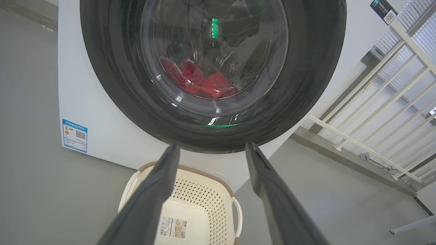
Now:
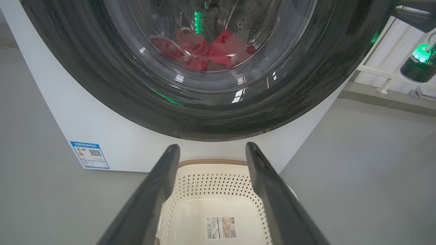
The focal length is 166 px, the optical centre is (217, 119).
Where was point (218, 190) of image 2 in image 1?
[179, 195]
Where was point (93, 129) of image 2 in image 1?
[89, 115]
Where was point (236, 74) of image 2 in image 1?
[216, 105]
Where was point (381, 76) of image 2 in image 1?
[338, 135]
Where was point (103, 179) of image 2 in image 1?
[77, 161]
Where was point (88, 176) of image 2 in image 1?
[63, 154]
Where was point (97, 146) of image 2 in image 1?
[85, 130]
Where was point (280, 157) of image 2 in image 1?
[237, 178]
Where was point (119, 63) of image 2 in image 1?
[135, 73]
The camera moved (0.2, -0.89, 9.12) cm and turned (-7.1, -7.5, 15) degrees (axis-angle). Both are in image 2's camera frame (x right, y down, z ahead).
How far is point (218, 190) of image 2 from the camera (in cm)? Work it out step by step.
In image 1: (179, 195)
Lens distortion: small
Corrected for the turn = (179, 195) rotated by (7.1, 7.5, -15) degrees = (219, 175)
Shift in y = 175 − 190 = -15 px
Pixels from centre = 175 − 119 = 56 px
Depth = (focal length × move down − pixels from centre × move ahead) / shift = (166 × (-0.89) − 56 × 9.12) / (-15) = (-147.74 − 510.72) / (-15) = -658.46 / (-15) = 43.9 cm
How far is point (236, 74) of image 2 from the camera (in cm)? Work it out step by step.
In image 1: (216, 105)
Lens distortion: small
Corrected for the turn = (216, 105) rotated by (7.1, 7.5, -15) degrees = (231, 82)
Shift in y = 82 − 74 = 8 px, too small to triangulate
Estimated depth ≈ 32.1 cm
